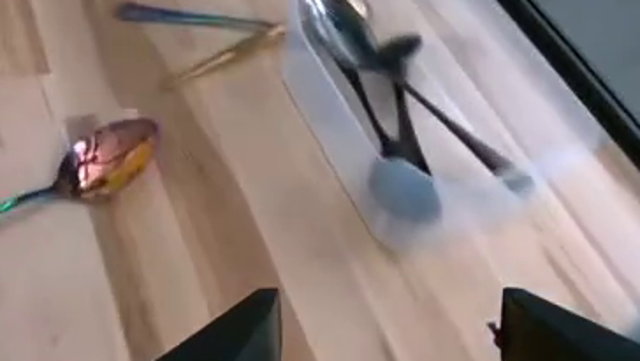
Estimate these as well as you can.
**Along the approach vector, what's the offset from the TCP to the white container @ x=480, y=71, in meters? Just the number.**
0.399

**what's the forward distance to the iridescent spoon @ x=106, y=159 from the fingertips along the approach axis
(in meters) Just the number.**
0.211

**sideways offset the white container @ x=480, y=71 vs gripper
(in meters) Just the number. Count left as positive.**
-0.104

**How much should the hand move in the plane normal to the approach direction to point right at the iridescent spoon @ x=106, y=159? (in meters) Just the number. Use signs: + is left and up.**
(0.144, -0.029)

